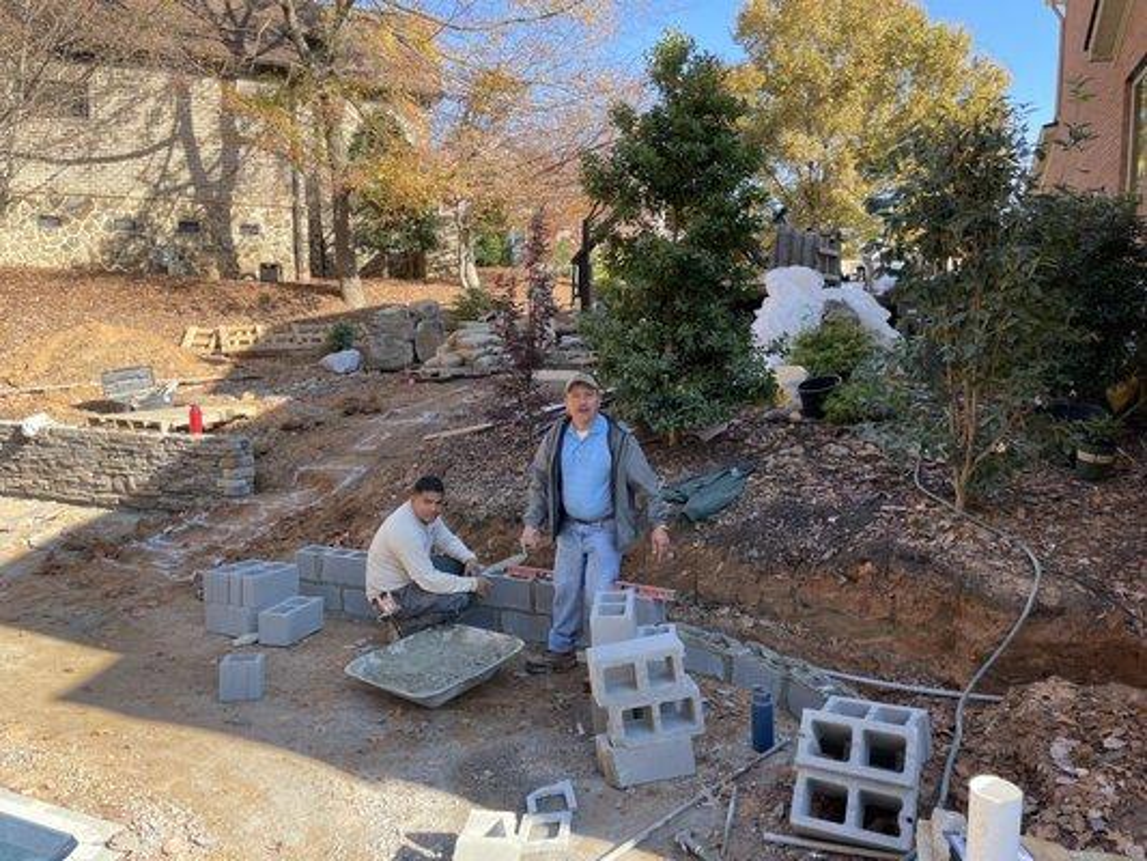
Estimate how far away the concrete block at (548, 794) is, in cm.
448.4
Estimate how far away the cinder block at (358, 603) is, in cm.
717.2
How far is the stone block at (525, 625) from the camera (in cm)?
662.5
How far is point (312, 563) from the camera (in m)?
7.40
